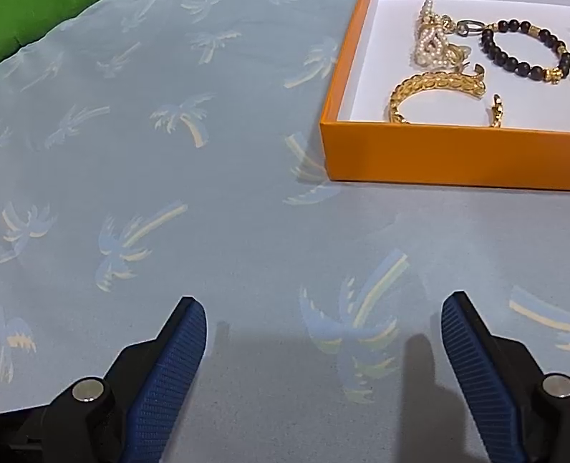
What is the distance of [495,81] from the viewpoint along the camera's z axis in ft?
0.697

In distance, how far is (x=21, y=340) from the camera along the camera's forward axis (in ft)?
0.542

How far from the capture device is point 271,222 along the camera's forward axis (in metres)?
0.182

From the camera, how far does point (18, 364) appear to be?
0.517ft

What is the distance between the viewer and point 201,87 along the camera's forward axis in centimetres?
26.5

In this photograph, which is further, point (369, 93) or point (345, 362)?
point (369, 93)

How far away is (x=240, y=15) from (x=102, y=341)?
0.274 meters

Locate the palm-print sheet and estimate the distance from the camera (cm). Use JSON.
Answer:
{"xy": [107, 185], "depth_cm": 22.1}

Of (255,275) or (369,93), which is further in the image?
(369,93)

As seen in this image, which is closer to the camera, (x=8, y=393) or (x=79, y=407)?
(x=79, y=407)

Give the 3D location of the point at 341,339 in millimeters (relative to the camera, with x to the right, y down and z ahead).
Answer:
(18, 36, 143)

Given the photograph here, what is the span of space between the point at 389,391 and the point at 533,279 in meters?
0.065

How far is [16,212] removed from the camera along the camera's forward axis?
8.77 inches

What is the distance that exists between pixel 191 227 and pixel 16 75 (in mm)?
331

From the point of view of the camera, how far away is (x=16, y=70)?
1.241ft

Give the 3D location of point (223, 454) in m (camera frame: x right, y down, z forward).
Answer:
(-0.020, 0.070, 0.125)

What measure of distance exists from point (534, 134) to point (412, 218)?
58 millimetres

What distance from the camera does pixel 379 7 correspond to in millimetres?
292
